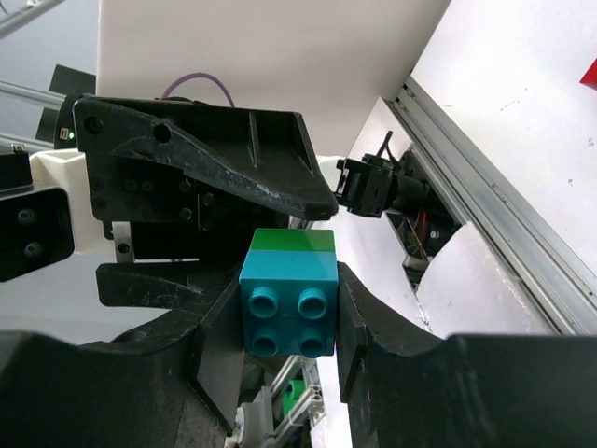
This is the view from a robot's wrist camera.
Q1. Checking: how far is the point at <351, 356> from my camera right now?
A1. 84 mm

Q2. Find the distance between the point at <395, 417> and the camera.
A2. 56 mm

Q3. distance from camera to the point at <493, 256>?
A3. 430 mm

